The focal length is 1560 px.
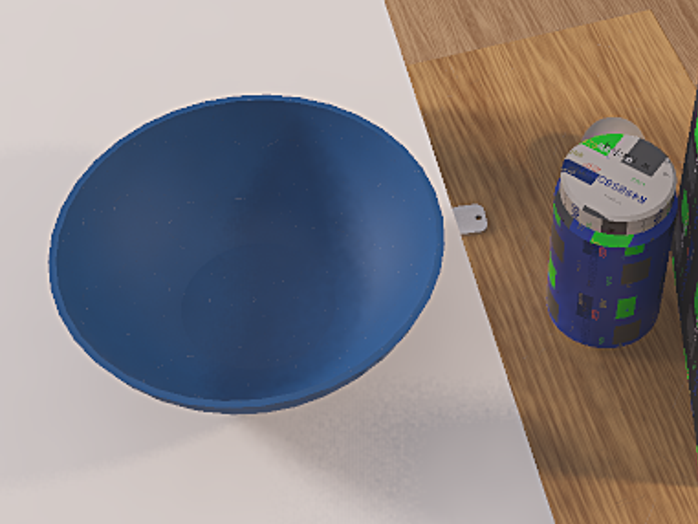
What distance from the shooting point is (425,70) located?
1006mm

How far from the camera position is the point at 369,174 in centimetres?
65.9

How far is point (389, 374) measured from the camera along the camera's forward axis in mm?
633

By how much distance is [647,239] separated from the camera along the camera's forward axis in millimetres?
790

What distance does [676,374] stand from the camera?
0.856 meters

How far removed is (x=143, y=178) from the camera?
2.174ft

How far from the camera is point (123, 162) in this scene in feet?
2.148

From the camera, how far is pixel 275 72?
2.426ft

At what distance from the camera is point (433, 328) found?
0.646m
